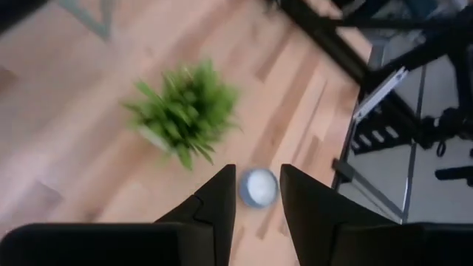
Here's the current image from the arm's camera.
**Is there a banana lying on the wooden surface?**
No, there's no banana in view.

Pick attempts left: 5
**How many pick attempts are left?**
There are 5 pick attempts left.

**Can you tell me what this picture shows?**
It shows a blurry view past dark gripper fingers of a wooden surface with a green leafy plant and a small round whitish-blue object on it.

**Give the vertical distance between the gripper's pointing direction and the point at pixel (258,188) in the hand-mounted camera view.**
That's 0.148 m down, gripper frame.

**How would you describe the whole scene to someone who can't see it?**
A tilted, blurry wooden tabletop with lighter and darker strips fills most of the view, with a bushy green plant in what looks like a pale pot. A small round object, pale with a bluish look, sits near the dark gripper fingers at the bottom. On the right, past the table's edge, there are black frame-like parts and cables over a grey background.

